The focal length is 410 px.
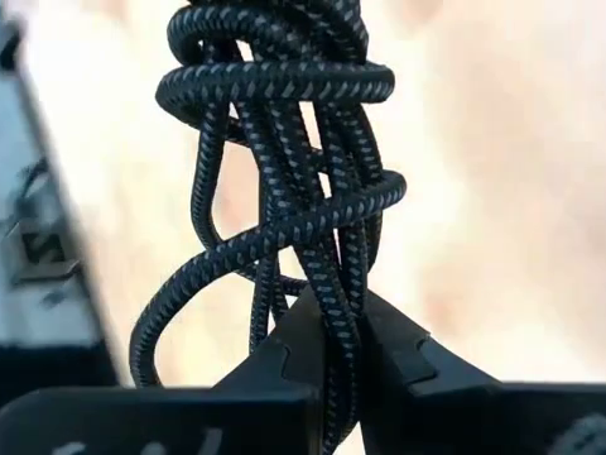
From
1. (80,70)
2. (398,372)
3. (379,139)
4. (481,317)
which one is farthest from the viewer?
(80,70)

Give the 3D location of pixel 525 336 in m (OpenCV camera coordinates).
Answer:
(0.101, 0.049, 0.186)

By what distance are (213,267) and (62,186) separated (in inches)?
15.60

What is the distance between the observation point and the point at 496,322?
0.19 meters

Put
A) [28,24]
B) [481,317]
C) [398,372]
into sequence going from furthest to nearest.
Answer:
1. [28,24]
2. [481,317]
3. [398,372]

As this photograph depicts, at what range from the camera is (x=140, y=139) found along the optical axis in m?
0.34

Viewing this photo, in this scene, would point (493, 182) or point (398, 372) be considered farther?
point (493, 182)

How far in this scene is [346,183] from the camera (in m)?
0.08

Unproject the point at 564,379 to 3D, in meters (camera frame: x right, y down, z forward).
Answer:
(0.113, 0.066, 0.178)

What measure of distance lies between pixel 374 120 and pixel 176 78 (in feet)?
0.54

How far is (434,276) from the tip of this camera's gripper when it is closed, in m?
0.12

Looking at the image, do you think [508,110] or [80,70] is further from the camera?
[80,70]

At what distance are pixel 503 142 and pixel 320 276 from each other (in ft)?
0.50

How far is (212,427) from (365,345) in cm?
5.2

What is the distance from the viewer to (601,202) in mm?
172

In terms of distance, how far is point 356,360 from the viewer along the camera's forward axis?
0.08 meters

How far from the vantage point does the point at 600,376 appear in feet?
0.56

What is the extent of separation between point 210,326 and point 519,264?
7.85 inches

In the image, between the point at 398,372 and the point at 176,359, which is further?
the point at 176,359

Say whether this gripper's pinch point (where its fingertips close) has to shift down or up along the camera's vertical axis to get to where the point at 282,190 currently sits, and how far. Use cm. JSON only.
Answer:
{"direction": "up", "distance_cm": 2.6}

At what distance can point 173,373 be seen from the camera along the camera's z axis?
1.003ft

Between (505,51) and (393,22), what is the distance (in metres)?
0.06

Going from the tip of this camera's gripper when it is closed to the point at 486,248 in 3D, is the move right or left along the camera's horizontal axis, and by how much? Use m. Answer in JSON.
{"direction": "right", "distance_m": 0.078}

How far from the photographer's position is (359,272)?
0.09 m

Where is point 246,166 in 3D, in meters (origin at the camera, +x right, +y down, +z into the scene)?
(-0.038, -0.041, 0.276)

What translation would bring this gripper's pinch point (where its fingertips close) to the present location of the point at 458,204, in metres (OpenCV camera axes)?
(0.068, -0.030, 0.094)

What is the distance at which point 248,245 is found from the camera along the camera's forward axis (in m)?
0.08
